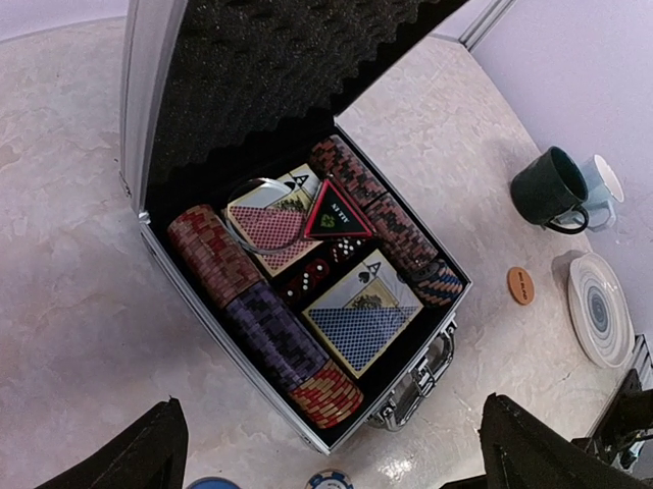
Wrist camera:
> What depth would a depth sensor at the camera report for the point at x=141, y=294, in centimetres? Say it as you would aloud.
twenty-four centimetres
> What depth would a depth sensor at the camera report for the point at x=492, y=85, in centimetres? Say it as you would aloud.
sixty-one centimetres
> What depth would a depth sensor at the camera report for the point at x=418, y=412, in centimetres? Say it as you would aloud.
twenty-eight centimetres
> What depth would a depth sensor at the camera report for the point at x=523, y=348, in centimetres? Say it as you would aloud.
thirty-six centimetres
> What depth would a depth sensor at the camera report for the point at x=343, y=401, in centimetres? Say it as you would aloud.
twenty-two centimetres
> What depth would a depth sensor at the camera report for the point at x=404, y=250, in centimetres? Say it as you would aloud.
thirty centimetres
